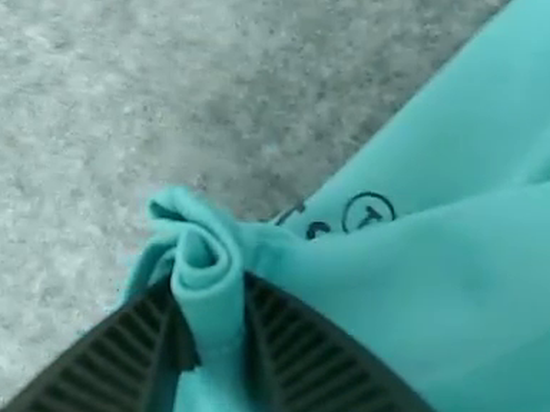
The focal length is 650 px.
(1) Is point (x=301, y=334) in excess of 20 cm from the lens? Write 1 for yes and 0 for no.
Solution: 0
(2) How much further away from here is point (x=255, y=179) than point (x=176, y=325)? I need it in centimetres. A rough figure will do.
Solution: 5 cm, approximately.
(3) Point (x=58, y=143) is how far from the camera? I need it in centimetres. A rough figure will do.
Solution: About 18 cm from the camera.
